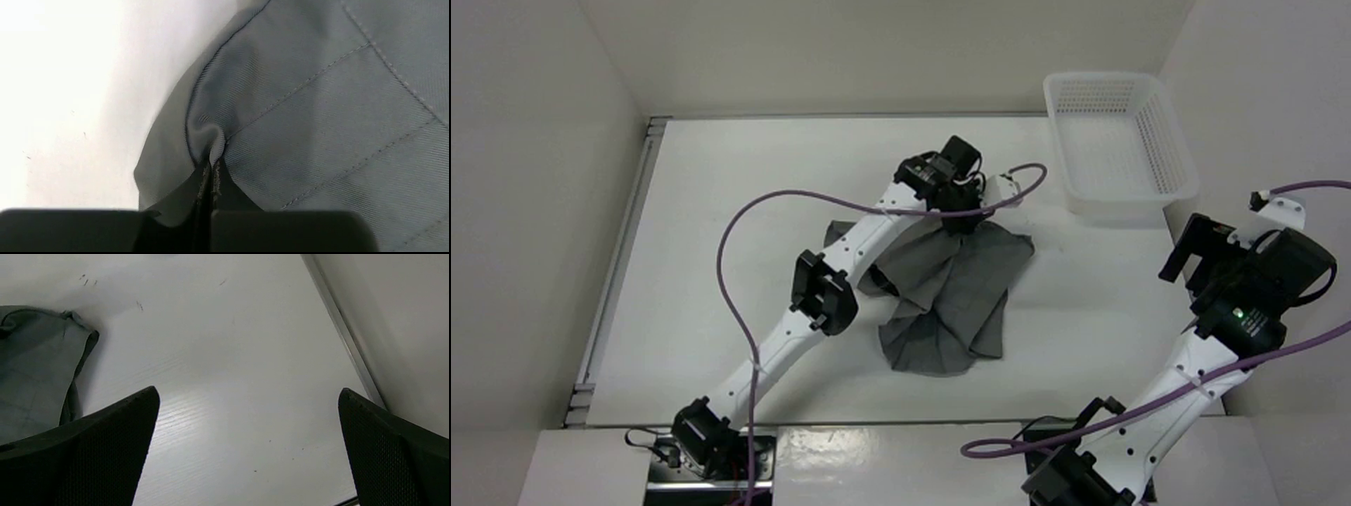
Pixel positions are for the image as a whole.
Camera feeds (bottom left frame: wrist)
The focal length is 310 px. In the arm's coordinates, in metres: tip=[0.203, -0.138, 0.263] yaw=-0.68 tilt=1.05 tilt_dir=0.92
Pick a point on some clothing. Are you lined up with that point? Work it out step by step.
Clothing: pixel (39, 372)
Where the gripper would land if lowered vertically: (267, 403)
Offset right in the picture ≈ -0.304 m
Offset up in the picture ≈ 0.041 m
Picture right, in the arm's axes = (cos(yaw), sin(yaw)) = (cos(-0.68), sin(-0.68)) = (0.778, -0.629)
Picture up, in the arm's axes = (-sin(yaw), cos(yaw)) = (0.629, 0.778)
Move = offset right × picture right + offset up × picture up = -0.304 × (0.778, -0.629) + 0.041 × (0.629, 0.778) = (-0.211, 0.223) m
Goal = tip + move = (0.203, -0.138) + (-0.211, 0.223) = (-0.008, 0.085) m
Distance to move = √((-0.211)² + 0.223²) = 0.307 m
Lined up (within 0.02 m)? 0.307 ≥ 0.02, so no
